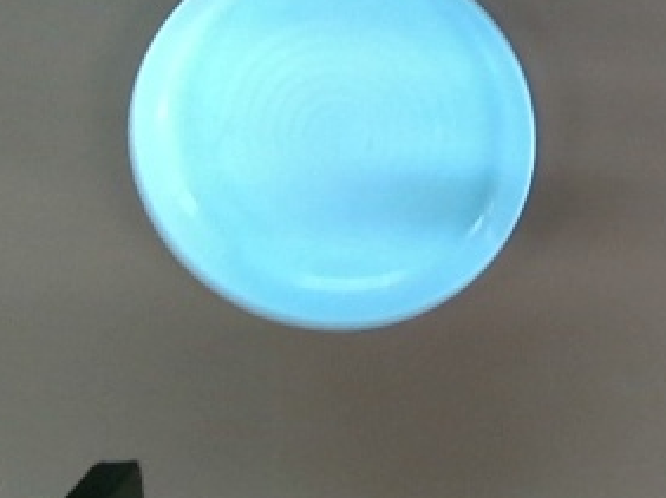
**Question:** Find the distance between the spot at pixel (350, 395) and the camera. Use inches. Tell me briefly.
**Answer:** Estimated at 19.5 inches.

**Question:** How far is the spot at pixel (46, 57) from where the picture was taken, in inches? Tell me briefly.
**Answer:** About 17.3 inches from the camera.

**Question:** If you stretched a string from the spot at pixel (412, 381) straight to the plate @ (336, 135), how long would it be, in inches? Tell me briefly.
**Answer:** About 5.4 inches.

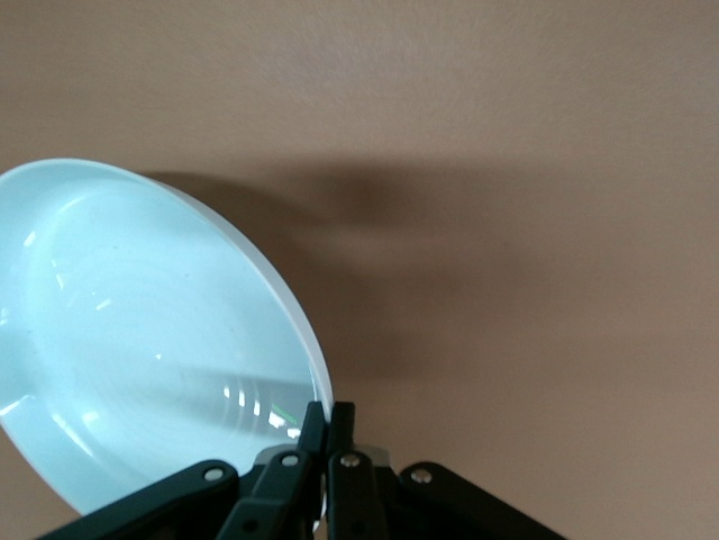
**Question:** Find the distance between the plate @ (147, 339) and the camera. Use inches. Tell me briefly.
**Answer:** Estimated at 7.5 inches.

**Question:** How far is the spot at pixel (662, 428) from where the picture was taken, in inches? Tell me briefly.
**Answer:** About 9.9 inches from the camera.

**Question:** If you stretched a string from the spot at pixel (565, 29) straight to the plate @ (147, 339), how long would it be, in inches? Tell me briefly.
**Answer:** About 8.9 inches.

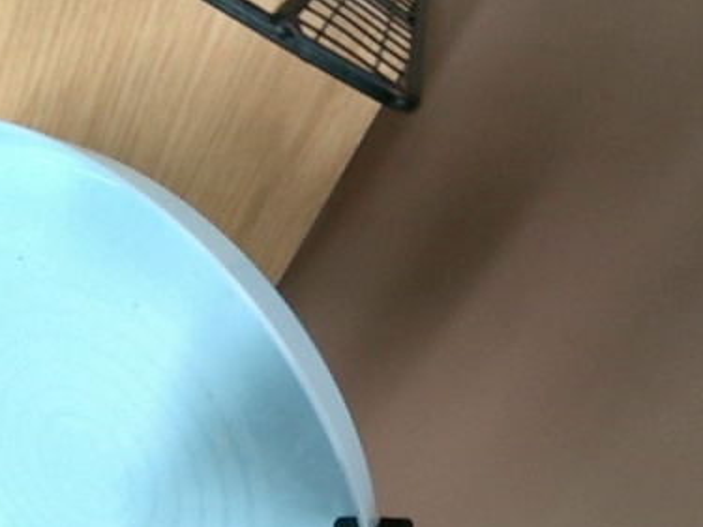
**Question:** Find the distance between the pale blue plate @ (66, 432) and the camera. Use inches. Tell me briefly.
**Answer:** Estimated at 7.9 inches.

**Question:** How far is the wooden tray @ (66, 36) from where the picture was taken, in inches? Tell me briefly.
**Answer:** About 9.2 inches from the camera.

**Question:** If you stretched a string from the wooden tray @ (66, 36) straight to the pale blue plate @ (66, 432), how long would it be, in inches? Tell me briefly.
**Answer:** About 4.7 inches.

